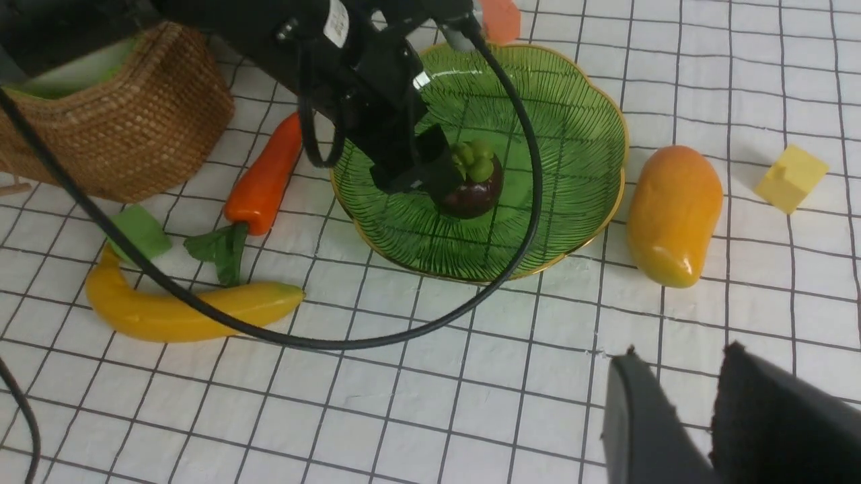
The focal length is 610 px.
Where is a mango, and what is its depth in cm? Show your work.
Pixel: (677, 204)
Opposite edges: (653, 279), (694, 150)
Apparent size = √((694 - 653)² + (279 - 150)²) = 135 px
Real size ≈ 10.9 cm
Distance from the camera = focal length · real size / apparent size = 610 · 10.9 / 135 = 49.3 cm
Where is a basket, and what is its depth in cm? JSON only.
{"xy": [130, 132], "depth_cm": 49.2}
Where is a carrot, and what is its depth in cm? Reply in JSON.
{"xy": [252, 206], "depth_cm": 51.1}
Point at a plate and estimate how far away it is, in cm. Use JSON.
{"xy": [449, 247], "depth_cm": 51.4}
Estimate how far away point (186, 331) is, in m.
0.475
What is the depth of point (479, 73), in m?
0.576
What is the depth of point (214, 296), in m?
0.482
